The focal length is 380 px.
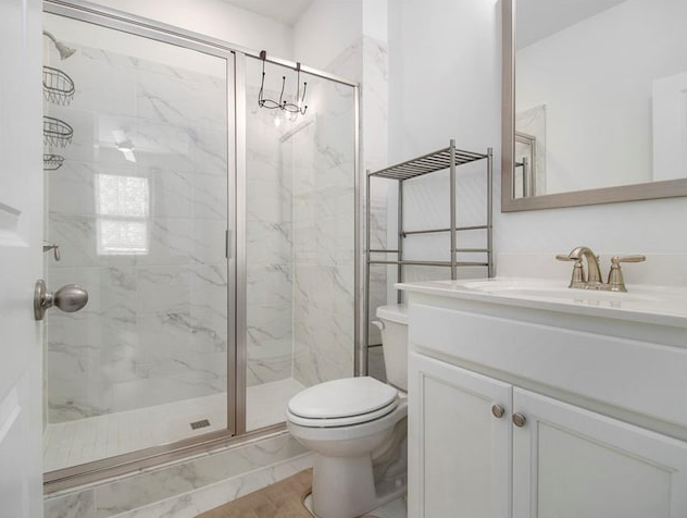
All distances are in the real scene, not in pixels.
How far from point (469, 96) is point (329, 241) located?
1.09 m

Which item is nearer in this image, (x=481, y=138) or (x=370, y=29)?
(x=481, y=138)

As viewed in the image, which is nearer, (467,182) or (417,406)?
(417,406)

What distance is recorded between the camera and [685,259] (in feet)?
3.35

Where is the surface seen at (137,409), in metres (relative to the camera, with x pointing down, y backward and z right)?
(0.81, -2.03, -1.11)

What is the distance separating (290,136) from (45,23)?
129 cm

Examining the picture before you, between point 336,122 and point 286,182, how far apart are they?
55cm

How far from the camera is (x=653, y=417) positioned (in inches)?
25.3

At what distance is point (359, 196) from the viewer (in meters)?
2.07

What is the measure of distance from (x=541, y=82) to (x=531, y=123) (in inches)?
5.7

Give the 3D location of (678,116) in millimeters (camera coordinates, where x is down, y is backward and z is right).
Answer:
(-397, -1049, 938)

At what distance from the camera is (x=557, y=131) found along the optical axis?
1.31 meters

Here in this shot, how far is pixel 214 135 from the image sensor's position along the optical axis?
2016mm

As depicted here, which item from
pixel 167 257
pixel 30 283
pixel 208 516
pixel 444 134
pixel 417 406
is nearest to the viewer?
pixel 30 283

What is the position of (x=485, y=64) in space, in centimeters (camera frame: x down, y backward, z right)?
(-80, -155, 59)

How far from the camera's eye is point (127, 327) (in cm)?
204

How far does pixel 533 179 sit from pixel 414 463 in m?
1.06

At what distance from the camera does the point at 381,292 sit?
2063 millimetres

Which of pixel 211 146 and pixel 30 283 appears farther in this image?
pixel 211 146

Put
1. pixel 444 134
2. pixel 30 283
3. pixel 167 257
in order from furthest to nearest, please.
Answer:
pixel 167 257 > pixel 444 134 > pixel 30 283

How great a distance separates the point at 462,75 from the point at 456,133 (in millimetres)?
246

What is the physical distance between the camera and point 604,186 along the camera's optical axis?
118cm

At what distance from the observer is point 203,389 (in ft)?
6.96
